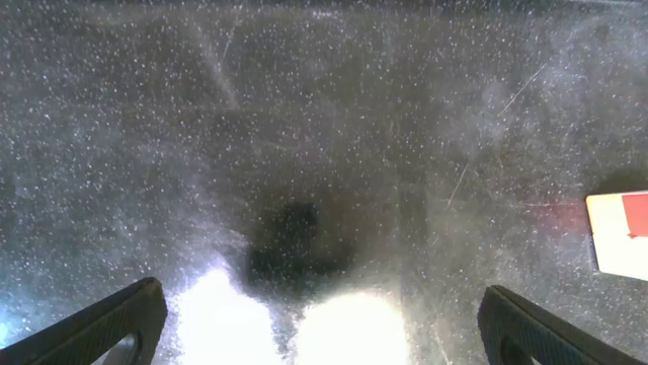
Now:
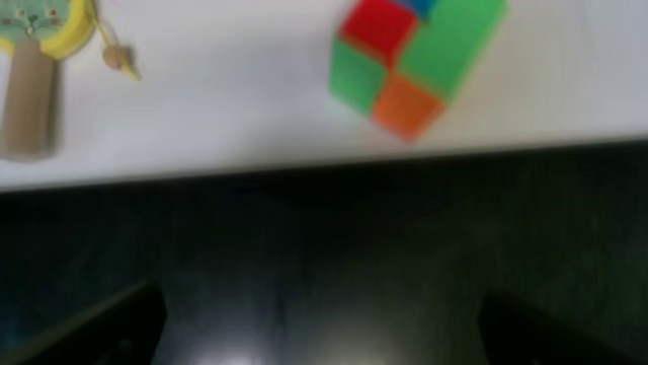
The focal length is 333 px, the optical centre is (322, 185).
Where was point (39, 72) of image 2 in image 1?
out of view
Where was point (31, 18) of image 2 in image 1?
out of view
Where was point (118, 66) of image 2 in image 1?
out of view
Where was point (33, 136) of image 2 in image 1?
out of view
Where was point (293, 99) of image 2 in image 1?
out of view
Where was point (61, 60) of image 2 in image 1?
out of view
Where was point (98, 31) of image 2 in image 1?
out of view
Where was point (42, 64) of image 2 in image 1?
out of view
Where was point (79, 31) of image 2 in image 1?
out of view
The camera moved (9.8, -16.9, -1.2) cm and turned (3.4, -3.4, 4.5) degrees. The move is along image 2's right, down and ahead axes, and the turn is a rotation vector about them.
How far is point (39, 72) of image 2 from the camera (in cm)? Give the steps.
Match in image 1: out of view, so can't triangulate
Depth ≈ 16.1 cm
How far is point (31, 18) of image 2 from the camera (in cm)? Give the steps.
Match in image 1: out of view, so can't triangulate
Depth ≈ 16.3 cm
